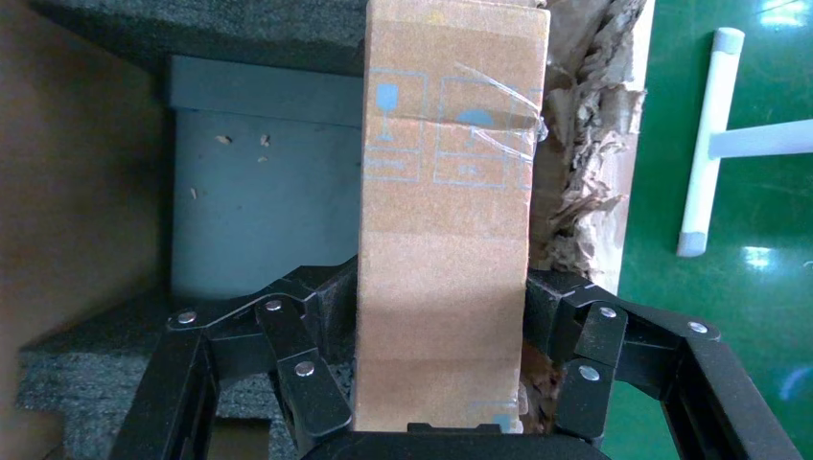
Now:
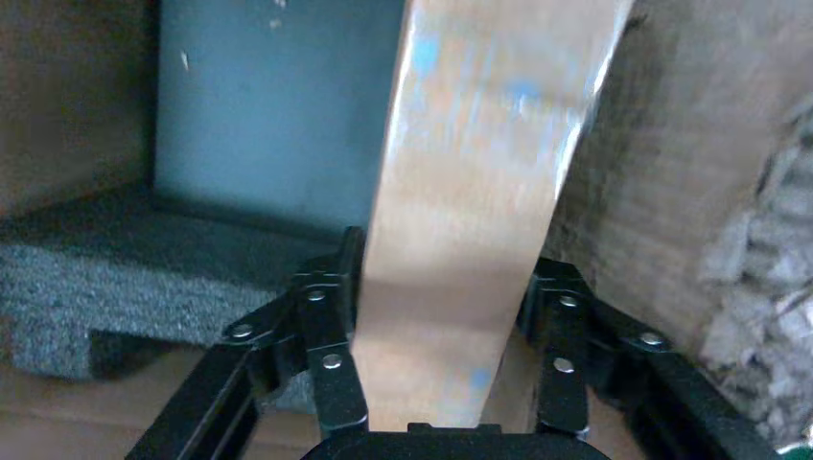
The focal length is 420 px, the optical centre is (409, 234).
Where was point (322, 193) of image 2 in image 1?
hidden
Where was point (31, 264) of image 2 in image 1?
[83, 367]
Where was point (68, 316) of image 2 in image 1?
[111, 406]
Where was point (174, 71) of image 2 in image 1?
[185, 202]
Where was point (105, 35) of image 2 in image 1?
[132, 179]
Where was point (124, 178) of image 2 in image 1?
[145, 287]
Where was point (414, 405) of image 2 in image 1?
hidden
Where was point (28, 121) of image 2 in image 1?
[78, 254]
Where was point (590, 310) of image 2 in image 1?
on the gripper
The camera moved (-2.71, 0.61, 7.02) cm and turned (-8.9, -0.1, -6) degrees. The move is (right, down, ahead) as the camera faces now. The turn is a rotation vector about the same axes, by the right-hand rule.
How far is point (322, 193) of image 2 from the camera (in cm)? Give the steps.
In image 1: hidden, so can't triangulate
Depth by eye: about 31.0 cm
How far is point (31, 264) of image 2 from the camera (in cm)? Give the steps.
In image 1: (83, 367)
Lens distortion: small
Corrected for the turn = (83, 367) rotated by (8.9, 0.1, 6) degrees = (85, 265)
Disparity in x = 85 - 31 = 54 px
Pixels from centre = 85 - 409 = -324 px
Depth = (focal length * move right - pixels from centre * move ahead) / disparity = (420 * (-2.71) - (-324) * 7.02) / 54 = (-1138.2 - (-2274.48)) / 54 = 1136.28 / 54 = 21.0 cm
